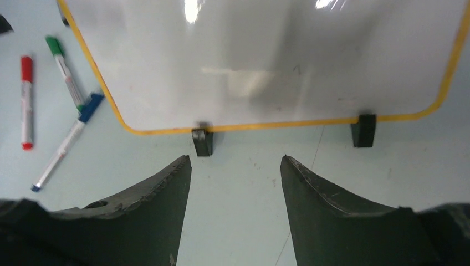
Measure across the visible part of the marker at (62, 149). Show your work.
Physical size ≈ 14.3 cm
Opposite edges: (36, 191), (99, 92)
Size in the image = √((99 - 36)² + (191 - 92)²) = 117 px
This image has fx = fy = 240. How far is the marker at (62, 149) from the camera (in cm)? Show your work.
Depth = focal length × physical size / size in the image = 240 × 14.3 / 117 = 29.3 cm
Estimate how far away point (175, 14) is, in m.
0.188
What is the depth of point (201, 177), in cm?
25.2
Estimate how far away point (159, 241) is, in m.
0.087
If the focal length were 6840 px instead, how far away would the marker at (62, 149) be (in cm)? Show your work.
Depth = focal length × physical size / size in the image = 6840 × 14.3 / 117 = 836.0 cm
